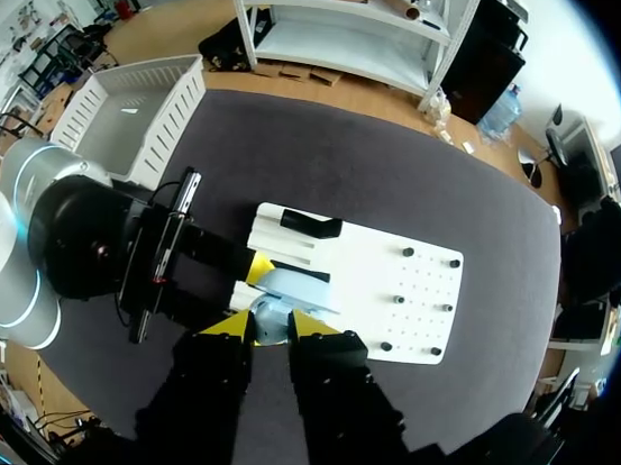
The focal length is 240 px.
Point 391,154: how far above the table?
Approx. 0.0 cm.
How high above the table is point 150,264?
Approx. 15.8 cm.
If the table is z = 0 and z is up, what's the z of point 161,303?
Approx. 14.8 cm.
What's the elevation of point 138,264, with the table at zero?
Approx. 15.8 cm.
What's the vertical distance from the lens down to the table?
Approx. 29.0 cm.
